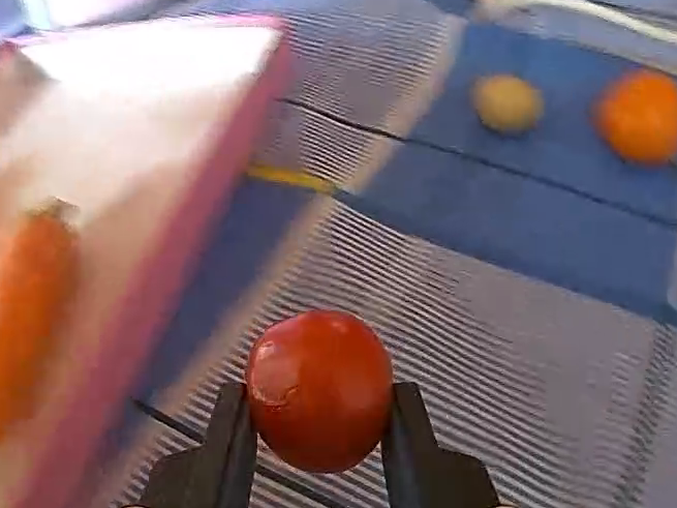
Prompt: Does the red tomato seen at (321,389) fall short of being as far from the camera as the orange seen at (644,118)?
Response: yes

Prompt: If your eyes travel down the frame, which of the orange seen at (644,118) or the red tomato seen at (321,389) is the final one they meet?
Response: the red tomato

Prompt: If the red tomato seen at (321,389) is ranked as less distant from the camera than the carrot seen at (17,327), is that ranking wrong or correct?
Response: correct

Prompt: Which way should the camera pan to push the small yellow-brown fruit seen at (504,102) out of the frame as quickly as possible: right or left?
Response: left

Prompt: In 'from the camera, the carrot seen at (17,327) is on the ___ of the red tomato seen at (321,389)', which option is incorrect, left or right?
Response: right

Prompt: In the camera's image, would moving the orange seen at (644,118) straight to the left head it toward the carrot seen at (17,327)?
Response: yes

